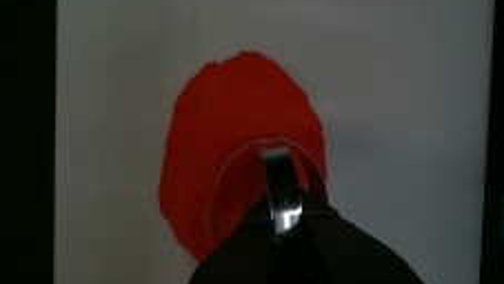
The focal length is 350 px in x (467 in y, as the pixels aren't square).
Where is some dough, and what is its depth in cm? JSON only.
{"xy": [223, 149], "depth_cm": 21.7}
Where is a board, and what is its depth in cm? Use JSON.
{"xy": [116, 16], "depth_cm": 22.0}
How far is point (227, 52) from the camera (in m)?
0.221
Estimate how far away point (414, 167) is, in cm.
22.0
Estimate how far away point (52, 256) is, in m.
0.220
